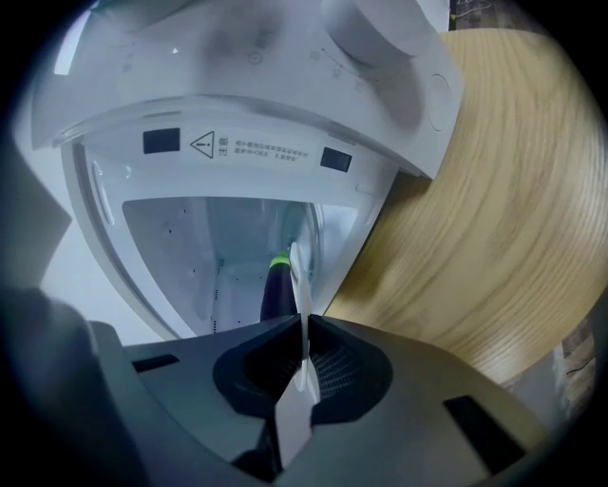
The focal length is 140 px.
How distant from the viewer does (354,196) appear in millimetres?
108

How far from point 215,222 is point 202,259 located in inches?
3.71

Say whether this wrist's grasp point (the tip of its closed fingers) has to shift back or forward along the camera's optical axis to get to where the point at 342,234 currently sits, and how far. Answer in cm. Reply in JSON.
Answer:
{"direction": "forward", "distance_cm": 4.2}

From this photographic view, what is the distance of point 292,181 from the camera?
0.08 meters

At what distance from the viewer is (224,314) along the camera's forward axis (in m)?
0.27

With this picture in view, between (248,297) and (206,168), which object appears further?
(248,297)

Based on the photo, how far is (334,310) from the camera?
0.772 feet

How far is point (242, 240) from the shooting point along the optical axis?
38.2 centimetres

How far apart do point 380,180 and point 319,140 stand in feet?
0.20

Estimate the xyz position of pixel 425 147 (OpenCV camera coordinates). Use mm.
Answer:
(71, -57, 61)

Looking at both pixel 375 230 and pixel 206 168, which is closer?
pixel 206 168

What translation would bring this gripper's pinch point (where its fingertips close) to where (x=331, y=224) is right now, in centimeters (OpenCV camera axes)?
(3.5, -7.4, 5.3)

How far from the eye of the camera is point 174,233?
0.568 ft

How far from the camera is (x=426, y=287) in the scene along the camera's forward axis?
0.10m

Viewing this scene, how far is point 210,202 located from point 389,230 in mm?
344

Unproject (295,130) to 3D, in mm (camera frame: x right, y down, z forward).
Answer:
(-5, -61, 66)

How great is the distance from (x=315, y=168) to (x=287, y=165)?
1.9 cm

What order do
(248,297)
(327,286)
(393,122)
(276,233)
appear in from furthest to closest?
(276,233)
(248,297)
(327,286)
(393,122)

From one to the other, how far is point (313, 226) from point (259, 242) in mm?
264

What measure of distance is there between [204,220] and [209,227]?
0.095 ft

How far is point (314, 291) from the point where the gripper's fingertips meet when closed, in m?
0.10

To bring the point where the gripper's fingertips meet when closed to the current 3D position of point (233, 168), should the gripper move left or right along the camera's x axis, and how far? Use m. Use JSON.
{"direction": "left", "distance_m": 0.032}

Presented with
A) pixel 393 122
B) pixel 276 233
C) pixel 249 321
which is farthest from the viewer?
pixel 276 233

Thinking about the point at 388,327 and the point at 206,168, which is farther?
the point at 388,327

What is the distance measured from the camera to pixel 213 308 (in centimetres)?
26.6

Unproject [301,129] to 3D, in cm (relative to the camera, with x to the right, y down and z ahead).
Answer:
(-0.2, -6.2, 6.7)

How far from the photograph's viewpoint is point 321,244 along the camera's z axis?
0.18 meters
